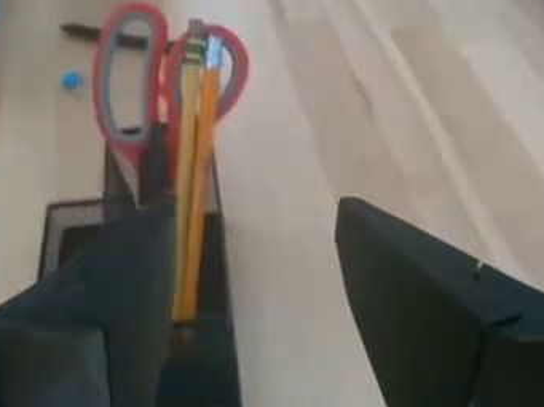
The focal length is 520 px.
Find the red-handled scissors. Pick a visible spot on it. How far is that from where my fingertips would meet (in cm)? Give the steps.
Where the fingertips would meet: at (260, 234), depth ~ 10.9 cm
Red-handled scissors: at (160, 90), depth ~ 25.6 cm
Ahead = object depth - fingertip depth = 25.6 - 10.9 = 14.7 cm
Right of the fingertips ~ -3.5 cm
Down from the fingertips ~ -4.6 cm
Distance = sqrt(ahead**2 + right**2 + down**2) = sqrt(14.7**2 + (-3.5)**2 + (-4.6)**2) = 15.8 cm
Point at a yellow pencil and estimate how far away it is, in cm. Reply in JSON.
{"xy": [185, 189], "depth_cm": 25.1}
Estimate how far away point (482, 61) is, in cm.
41.1
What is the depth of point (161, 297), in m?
0.089
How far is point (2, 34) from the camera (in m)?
0.476
